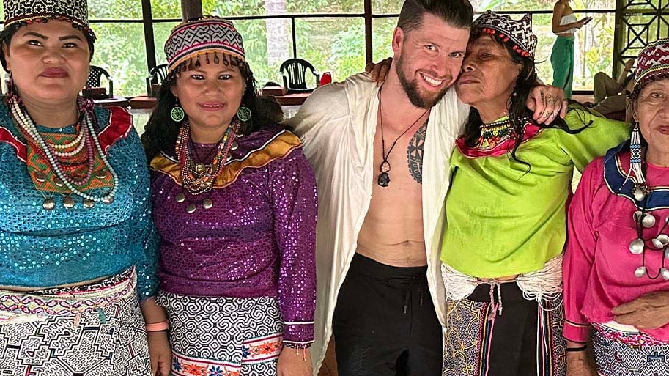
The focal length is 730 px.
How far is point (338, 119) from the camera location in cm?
240

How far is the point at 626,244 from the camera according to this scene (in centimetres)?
191

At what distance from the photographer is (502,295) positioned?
7.12 feet

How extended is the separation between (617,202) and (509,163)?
328 millimetres

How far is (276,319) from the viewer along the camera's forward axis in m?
2.08

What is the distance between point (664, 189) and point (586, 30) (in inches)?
461

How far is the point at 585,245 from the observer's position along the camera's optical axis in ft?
6.64

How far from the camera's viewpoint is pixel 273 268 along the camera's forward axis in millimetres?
2085

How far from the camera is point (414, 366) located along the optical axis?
2.44m

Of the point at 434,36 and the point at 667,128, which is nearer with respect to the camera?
the point at 667,128

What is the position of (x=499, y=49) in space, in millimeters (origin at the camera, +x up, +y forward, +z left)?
(416, 2171, -495)

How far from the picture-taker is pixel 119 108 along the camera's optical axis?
6.83ft

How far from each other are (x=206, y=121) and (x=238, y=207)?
0.26m

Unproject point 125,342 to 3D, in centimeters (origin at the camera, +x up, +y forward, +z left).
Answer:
(-41, 194, 55)

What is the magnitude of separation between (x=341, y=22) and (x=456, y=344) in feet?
35.1

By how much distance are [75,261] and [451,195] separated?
111 centimetres

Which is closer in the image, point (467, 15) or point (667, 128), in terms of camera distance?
point (667, 128)

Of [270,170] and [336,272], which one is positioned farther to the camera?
[336,272]

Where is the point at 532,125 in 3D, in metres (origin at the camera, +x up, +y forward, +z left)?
(0.18, 2.12, -0.58)

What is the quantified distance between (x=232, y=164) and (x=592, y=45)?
39.4 ft

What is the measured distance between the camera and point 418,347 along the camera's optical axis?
7.93 feet
